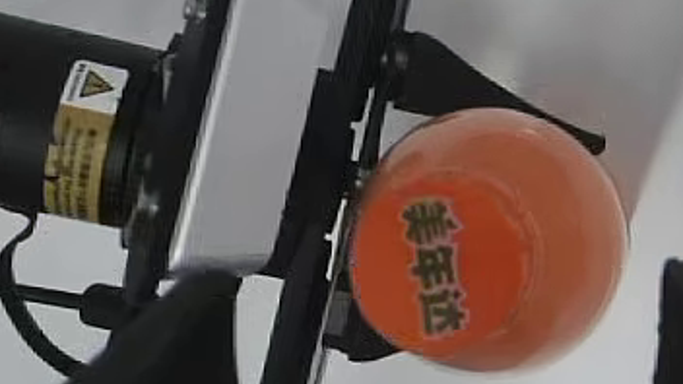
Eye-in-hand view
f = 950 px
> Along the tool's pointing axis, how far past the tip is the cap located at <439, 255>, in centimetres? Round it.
3 cm more.
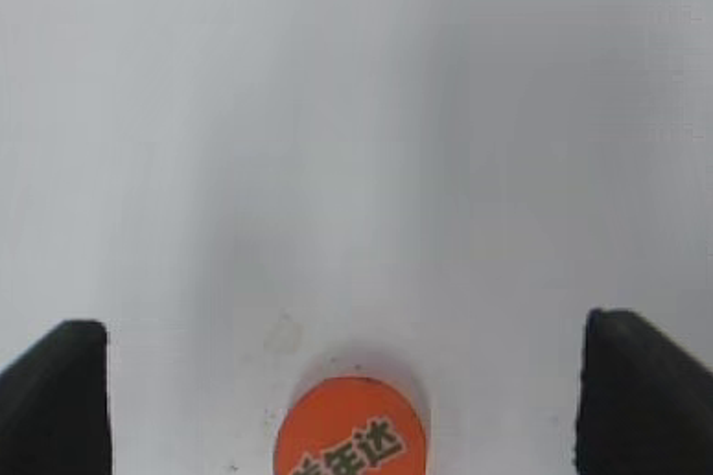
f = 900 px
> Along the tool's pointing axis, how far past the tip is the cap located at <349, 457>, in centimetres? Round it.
3 cm more.
